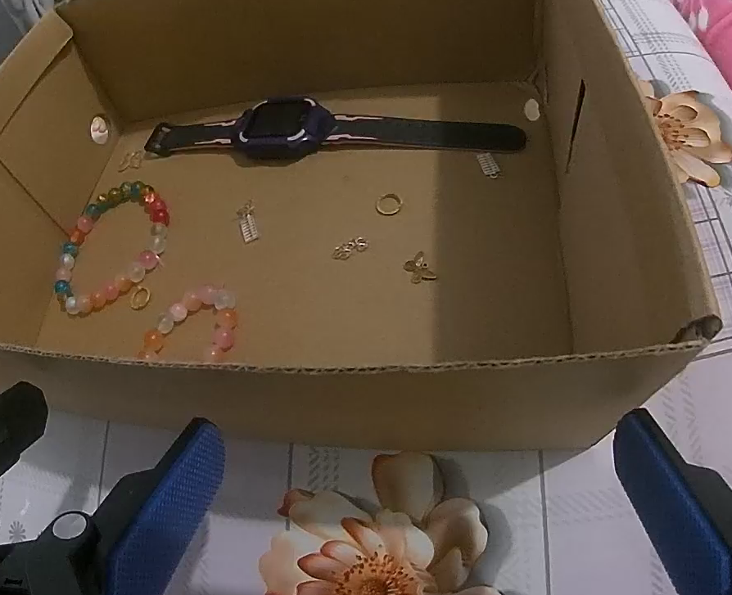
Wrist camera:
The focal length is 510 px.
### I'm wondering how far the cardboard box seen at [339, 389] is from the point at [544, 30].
21.3 cm

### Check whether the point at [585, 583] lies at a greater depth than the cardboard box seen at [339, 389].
Yes

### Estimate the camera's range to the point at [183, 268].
25.5 cm

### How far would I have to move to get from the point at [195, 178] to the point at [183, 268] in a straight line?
6.4 cm

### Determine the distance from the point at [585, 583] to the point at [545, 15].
25.6 cm

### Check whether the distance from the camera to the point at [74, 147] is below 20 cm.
No

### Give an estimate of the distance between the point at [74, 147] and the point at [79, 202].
3.7 cm

